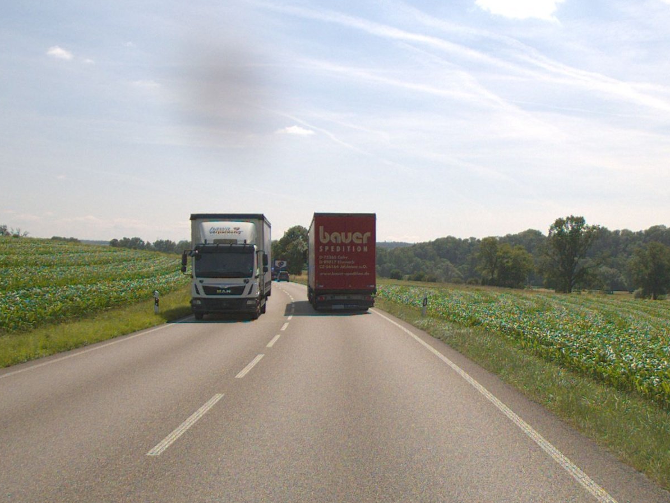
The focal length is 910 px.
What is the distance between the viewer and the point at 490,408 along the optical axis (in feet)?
34.4

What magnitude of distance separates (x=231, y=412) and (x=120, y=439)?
1.84 meters

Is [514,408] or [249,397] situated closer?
[514,408]

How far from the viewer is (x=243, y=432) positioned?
890 cm

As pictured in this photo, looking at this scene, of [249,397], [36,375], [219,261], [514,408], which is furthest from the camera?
[219,261]

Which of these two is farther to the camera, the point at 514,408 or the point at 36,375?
the point at 36,375

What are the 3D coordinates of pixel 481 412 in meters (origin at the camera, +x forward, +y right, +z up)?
(10.32, 1.70, -1.76)

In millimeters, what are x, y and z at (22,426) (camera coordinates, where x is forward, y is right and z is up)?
(9434, -3191, -1711)

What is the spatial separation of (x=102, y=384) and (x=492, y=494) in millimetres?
8015

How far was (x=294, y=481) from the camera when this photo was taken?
6850 mm

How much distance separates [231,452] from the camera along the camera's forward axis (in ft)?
26.0

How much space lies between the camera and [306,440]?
8468mm

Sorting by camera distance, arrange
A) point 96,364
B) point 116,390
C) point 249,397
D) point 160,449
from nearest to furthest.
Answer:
point 160,449, point 249,397, point 116,390, point 96,364

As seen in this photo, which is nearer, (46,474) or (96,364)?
(46,474)

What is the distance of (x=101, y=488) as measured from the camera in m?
6.59

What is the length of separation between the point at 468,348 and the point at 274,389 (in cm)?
695

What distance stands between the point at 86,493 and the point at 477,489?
2.80 metres

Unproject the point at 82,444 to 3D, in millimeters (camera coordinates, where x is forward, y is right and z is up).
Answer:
(8390, -2309, -1680)

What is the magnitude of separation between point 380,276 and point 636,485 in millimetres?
30005

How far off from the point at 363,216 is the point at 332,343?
16447 millimetres

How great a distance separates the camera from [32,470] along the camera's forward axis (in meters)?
7.42

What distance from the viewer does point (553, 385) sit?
11729 millimetres

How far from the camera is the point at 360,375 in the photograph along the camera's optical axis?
1406 centimetres
